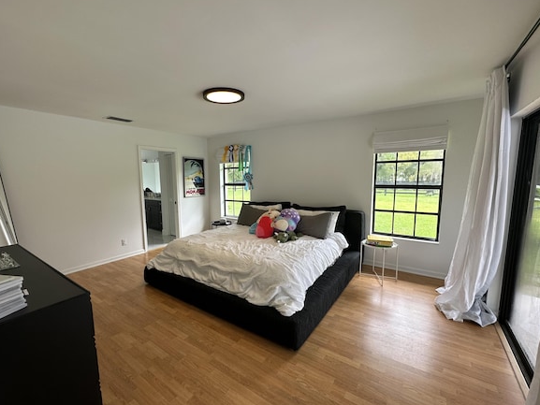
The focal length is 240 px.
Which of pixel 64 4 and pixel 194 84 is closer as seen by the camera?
pixel 64 4

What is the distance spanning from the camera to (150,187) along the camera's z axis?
7.13 m

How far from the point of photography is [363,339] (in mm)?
2128

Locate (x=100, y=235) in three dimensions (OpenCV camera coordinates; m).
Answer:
(-2.76, 0.53, 3.76)

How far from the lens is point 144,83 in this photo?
2261 mm

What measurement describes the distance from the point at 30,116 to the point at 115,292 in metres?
2.53

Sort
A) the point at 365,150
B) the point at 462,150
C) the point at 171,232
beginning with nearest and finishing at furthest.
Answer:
the point at 462,150 < the point at 365,150 < the point at 171,232

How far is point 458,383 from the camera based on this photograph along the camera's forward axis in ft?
5.61

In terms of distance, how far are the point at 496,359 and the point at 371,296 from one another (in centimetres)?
112

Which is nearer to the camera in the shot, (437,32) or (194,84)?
(437,32)

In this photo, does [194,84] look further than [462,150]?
No

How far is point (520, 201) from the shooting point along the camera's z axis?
7.29ft

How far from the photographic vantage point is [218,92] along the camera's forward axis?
7.89ft

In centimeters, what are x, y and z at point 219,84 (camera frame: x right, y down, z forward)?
(-50, -114, 232)

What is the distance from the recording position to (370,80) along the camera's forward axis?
2.38m

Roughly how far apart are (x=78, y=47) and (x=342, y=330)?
3.10m

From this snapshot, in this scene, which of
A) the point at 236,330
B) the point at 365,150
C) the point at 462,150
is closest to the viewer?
the point at 236,330

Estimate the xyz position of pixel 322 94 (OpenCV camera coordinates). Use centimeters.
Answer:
(57, -120, 270)

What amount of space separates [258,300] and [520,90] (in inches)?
109

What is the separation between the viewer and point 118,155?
392 centimetres

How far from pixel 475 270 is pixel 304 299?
1.60 meters

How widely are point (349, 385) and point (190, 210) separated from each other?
14.3ft

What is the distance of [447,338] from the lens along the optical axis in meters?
2.18
